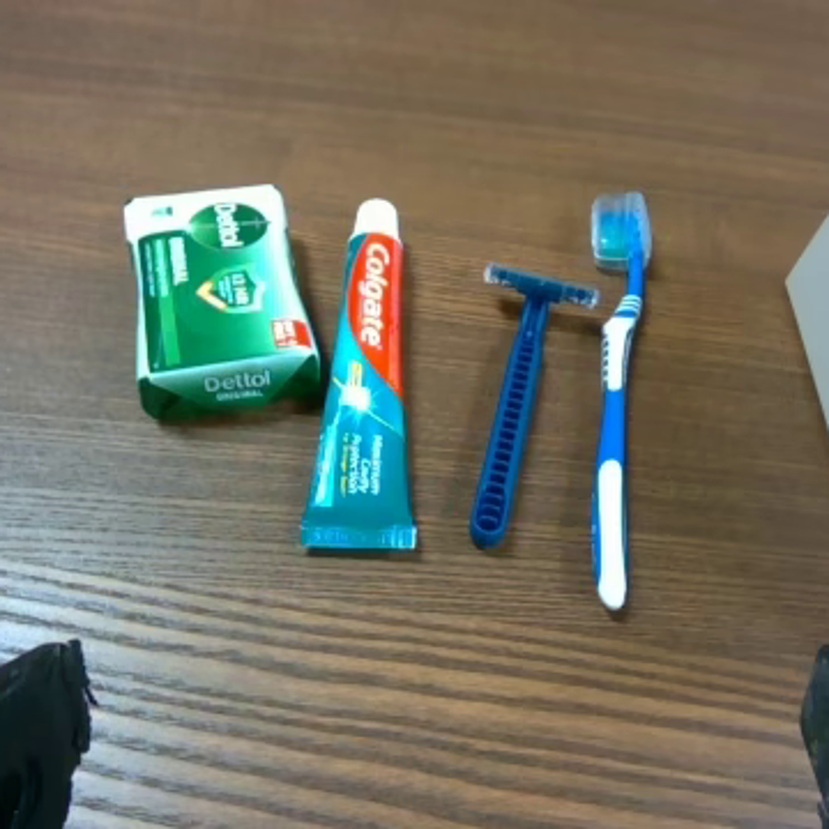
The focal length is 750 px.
> How should I move, left or right, to get my gripper in line with the toothpaste tube seen at (362, 378)?
left
> how far away is the green soap box seen at (213, 309) from the camera in this shot
I need it in centimeters. Number only.
24.1
> my fingertips and the blue toothbrush seen at (618, 394): how far apart? I need it in centimeters. Number only.
18.5
> How far must I push the gripper forward so the fingertips line up with the blue razor seen at (514, 404)? I need it in centimeters. Number only.
16.4
